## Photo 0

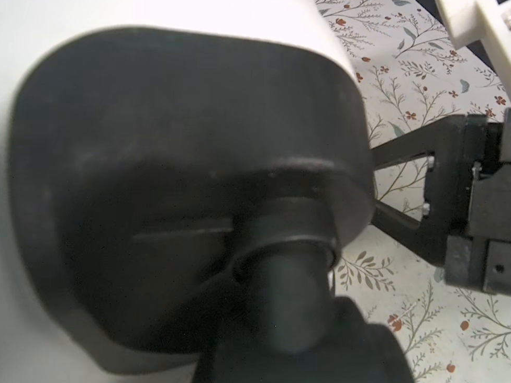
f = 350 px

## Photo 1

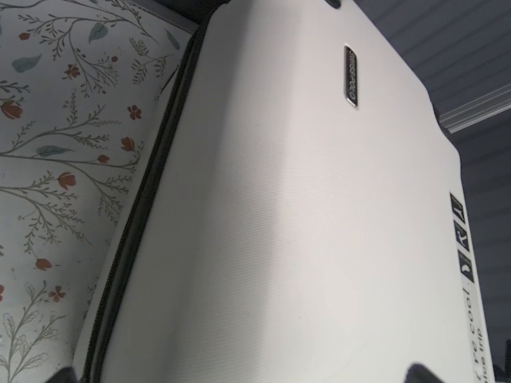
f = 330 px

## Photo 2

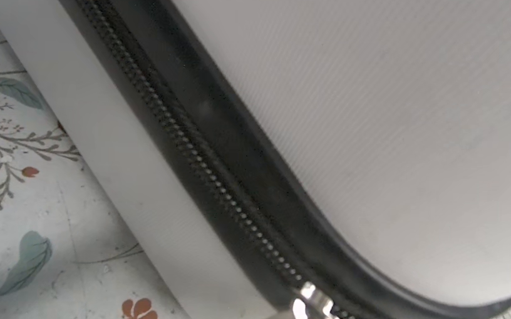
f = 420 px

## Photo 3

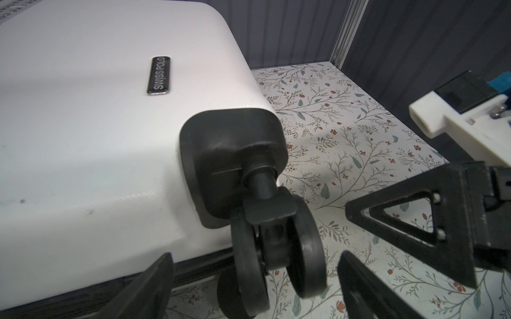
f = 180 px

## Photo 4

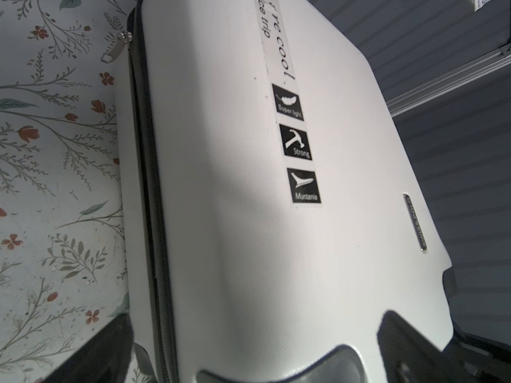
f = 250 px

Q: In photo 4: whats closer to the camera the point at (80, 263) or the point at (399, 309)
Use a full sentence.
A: Weighing the point at (80, 263) against the point at (399, 309) for camera distance, the nearer is the point at (399, 309).
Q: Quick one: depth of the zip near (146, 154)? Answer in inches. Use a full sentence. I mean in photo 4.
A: The camera depth at the zip near (146, 154) is 7.7in.
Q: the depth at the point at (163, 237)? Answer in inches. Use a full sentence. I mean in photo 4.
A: From the lens, the point at (163, 237) is about 7.2in away.
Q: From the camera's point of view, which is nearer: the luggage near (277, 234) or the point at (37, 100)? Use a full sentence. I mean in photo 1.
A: Of the two, the luggage near (277, 234) and the point at (37, 100), the one nearest the camera is the luggage near (277, 234).
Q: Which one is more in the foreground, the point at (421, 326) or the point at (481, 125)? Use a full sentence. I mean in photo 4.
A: Depth-wise, of the point at (421, 326) and the point at (481, 125), the nearer is the point at (421, 326).
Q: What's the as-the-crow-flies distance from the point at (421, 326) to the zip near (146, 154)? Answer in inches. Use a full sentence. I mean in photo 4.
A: From the point at (421, 326) to the zip near (146, 154) it is 10.5in.
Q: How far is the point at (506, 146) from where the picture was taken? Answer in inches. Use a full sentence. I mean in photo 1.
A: The distance from the camera to the point at (506, 146) is 30.1in.
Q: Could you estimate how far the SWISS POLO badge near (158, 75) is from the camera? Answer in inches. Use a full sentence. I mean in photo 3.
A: Relative to the camera, the SWISS POLO badge near (158, 75) sits at a depth of 5.4in.
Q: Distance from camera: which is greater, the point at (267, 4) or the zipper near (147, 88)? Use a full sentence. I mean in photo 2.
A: Given the point at (267, 4) and the zipper near (147, 88), the farther one from the lens is the zipper near (147, 88).
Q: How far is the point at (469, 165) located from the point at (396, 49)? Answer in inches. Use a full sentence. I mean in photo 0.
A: The direct distance between the point at (469, 165) and the point at (396, 49) works out to 14.5in.
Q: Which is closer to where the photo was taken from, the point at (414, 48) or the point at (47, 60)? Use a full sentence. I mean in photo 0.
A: In the depth comparison of the point at (414, 48) and the point at (47, 60), the closer one is the point at (47, 60).
